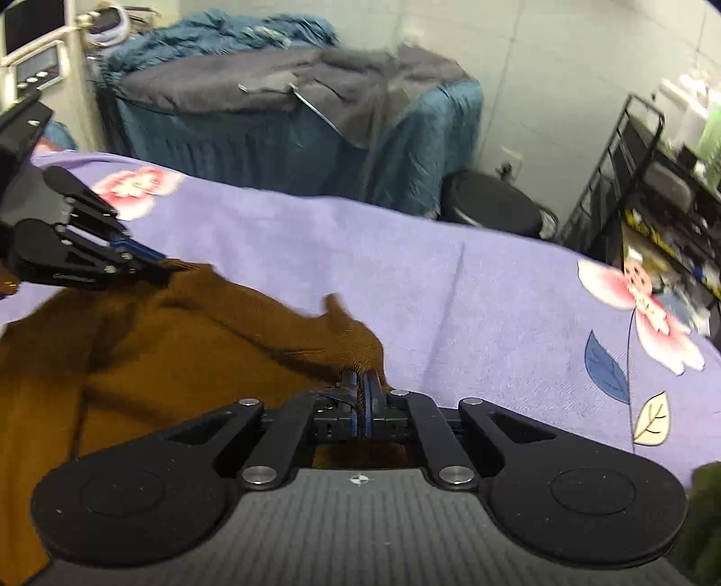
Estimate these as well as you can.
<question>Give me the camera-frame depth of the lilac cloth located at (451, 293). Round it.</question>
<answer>The depth is 26cm.</answer>
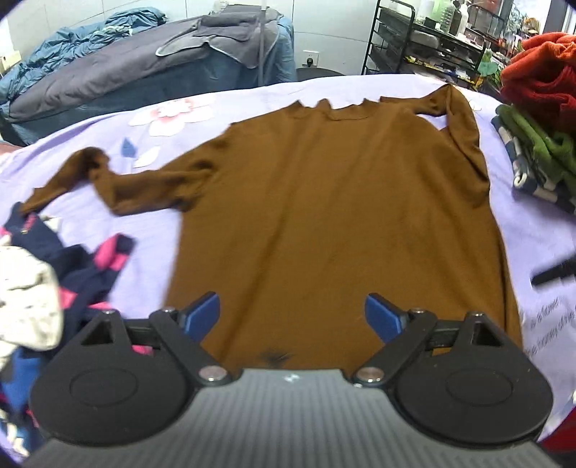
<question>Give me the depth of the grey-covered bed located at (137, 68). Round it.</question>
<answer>The depth is 64cm.</answer>
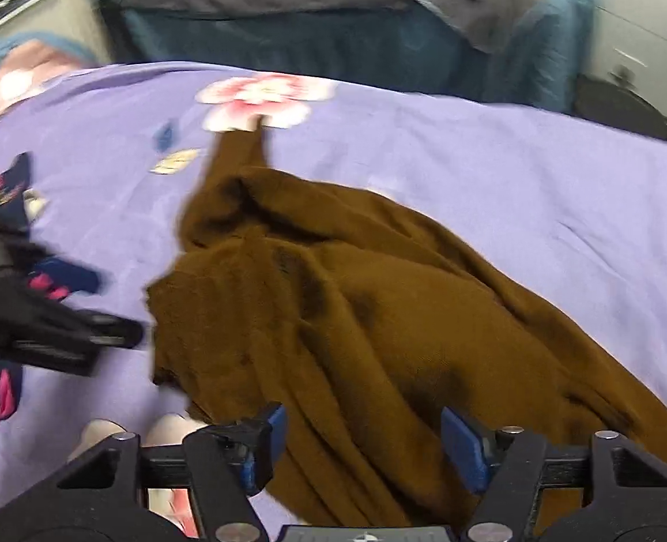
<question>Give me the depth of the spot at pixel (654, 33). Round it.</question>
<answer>The depth is 80cm.</answer>
